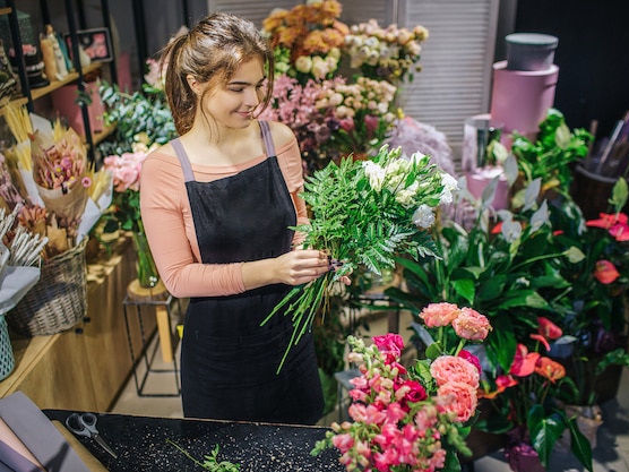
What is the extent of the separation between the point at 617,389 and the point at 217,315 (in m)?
1.91

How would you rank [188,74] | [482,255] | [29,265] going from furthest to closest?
[482,255], [29,265], [188,74]

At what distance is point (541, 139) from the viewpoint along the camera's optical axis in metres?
3.20

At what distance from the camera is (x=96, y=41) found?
3137 millimetres

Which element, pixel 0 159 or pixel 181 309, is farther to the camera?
pixel 181 309

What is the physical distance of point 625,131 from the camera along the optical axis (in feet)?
11.5

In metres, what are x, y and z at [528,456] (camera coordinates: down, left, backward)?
(0.74, -0.72, -2.33)

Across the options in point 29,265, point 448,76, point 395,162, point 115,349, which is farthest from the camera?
point 448,76

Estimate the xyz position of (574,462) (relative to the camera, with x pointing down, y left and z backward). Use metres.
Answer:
(0.81, -0.93, -2.47)

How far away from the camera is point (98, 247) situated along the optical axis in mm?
2837

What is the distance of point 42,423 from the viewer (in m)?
1.31

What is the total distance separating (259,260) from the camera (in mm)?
1590

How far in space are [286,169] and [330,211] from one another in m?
0.39

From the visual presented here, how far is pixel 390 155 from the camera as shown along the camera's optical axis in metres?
1.31

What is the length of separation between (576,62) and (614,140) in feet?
2.12

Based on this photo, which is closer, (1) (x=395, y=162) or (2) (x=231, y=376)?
(1) (x=395, y=162)

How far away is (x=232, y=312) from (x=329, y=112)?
0.99 m

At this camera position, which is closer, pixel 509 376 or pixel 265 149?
pixel 265 149

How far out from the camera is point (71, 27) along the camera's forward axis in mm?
2879

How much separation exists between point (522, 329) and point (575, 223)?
18.0 inches

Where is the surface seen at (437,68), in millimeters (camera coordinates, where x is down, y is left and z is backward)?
(-904, -662, -3724)

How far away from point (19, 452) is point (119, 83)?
8.17ft

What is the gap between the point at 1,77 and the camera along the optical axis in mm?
2403
